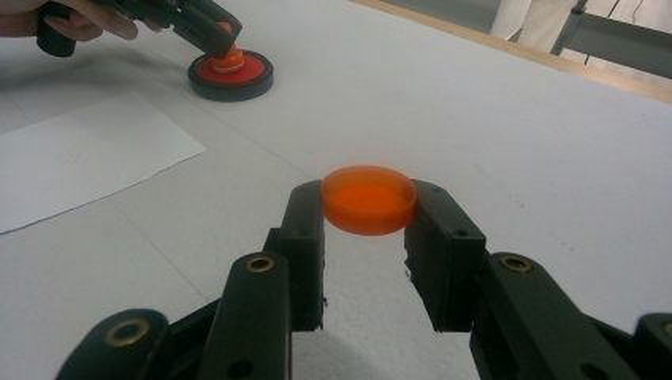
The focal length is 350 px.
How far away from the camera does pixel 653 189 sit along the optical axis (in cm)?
22.8

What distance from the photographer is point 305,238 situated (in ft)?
0.24

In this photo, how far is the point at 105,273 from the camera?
0.16m

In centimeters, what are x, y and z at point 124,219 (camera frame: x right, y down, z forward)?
(-11.3, 1.6, 18.3)

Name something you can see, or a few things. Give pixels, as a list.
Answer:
- orange shallow cap (368, 198)

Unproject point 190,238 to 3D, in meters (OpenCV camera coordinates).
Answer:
(-0.074, 0.025, 0.177)

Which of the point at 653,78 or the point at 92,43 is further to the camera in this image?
the point at 653,78

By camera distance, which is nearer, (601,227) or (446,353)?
(446,353)

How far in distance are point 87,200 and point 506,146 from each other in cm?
27.2

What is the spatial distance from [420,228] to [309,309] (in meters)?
0.04

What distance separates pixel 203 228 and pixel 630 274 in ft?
0.74

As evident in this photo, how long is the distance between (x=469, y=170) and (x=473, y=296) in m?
0.17

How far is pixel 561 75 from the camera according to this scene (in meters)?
0.34

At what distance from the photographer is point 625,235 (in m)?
0.20

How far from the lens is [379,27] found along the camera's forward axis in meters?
0.40

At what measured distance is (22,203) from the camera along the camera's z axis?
0.19 meters

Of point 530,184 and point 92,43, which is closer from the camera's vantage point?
point 530,184

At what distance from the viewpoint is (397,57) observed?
13.65 inches
